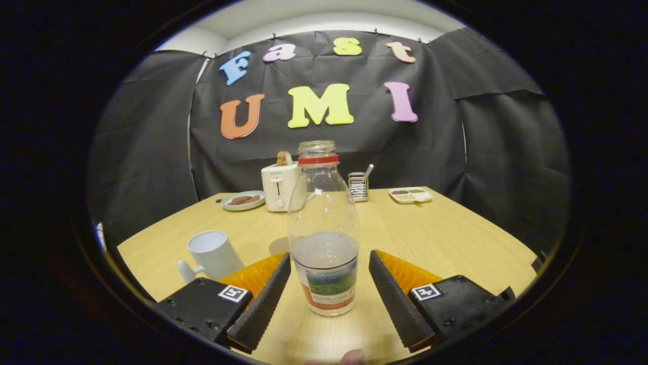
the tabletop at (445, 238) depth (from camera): 29.2cm
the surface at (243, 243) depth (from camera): 33.4cm
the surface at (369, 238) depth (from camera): 34.8cm
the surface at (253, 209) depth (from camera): 53.2cm
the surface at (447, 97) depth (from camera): 66.8cm
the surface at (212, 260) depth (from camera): 16.9cm
